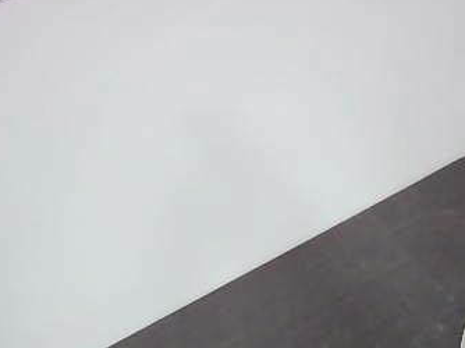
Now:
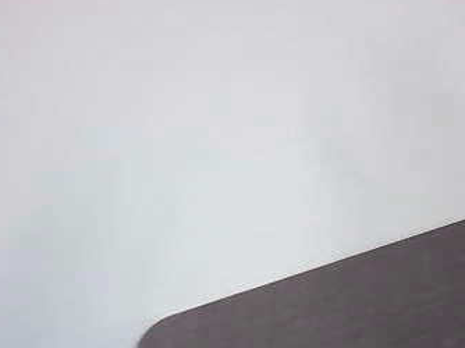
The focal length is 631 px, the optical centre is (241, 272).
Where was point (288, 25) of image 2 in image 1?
[54, 115]
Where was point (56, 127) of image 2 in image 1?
out of view
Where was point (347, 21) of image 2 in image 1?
[108, 107]
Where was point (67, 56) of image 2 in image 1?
out of view
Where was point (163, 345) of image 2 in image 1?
out of view
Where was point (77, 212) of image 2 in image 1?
out of view
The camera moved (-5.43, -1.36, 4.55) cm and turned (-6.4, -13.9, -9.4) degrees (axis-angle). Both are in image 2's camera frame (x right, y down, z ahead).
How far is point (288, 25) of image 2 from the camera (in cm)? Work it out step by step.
Match in image 1: (54, 115)
Lens distortion: small
With the camera's turn undone = (54, 115) rotated by (6.4, 13.9, 9.4) degrees = (242, 29)
Parallax in x = 242 - 288 = -46 px
Pixels from centre = 242 - 241 = 1 px
Depth = (focal length · move right - pixels from centre · move ahead) / parallax = (631 · (-5.43) - 1 · 4.55) / (-46) = (-3426.33 - 4.55) / (-46) = -3430.88 / (-46) = 74.6 cm
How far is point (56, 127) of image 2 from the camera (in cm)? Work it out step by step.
Match in image 1: out of view, so can't triangulate
Depth ≈ 83.6 cm
